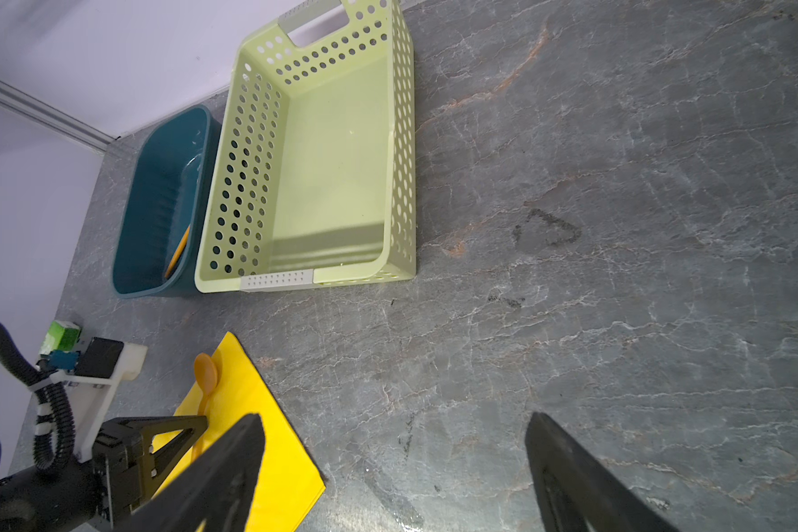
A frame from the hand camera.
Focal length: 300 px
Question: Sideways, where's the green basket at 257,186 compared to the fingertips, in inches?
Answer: 6 in left

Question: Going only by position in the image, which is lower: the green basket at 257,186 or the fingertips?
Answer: the fingertips

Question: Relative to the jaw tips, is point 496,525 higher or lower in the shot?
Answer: lower

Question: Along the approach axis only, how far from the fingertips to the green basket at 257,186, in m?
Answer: 0.30 m

